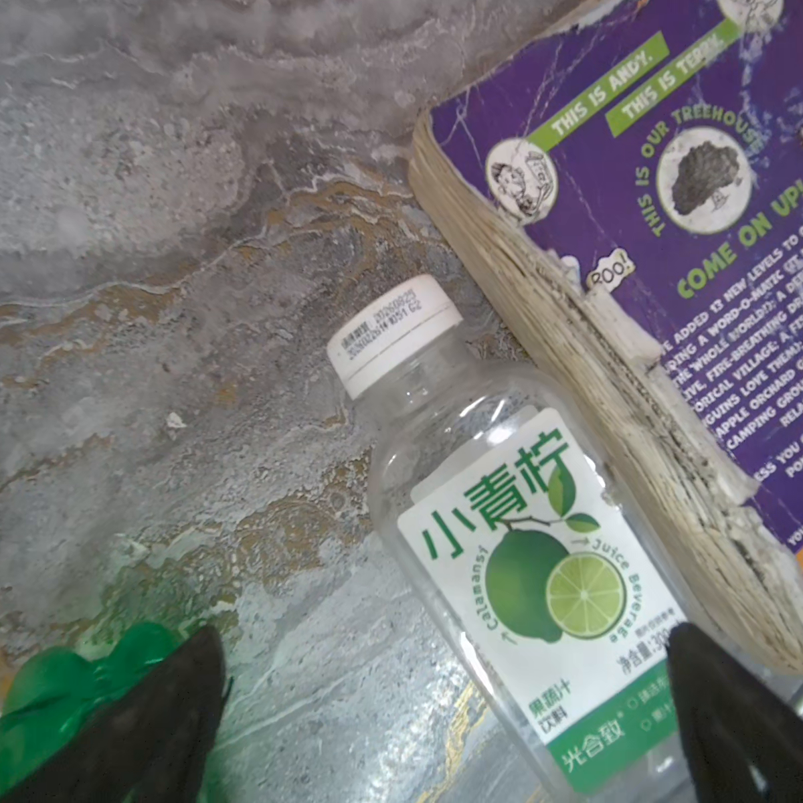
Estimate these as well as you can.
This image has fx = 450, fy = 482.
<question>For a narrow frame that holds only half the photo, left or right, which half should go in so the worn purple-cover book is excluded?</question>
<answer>left</answer>
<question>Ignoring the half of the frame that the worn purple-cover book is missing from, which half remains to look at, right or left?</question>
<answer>right</answer>
